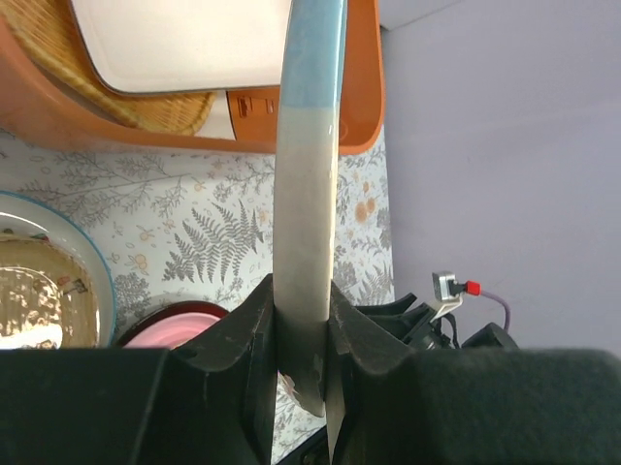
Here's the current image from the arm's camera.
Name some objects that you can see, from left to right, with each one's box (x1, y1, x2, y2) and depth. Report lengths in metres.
1. wicker basket: [0, 0, 215, 135], 0.282 m
2. orange plastic bin: [0, 0, 384, 154], 0.220 m
3. white tray: [72, 0, 291, 93], 0.316 m
4. pink bowl: [118, 301, 227, 349], 0.385 m

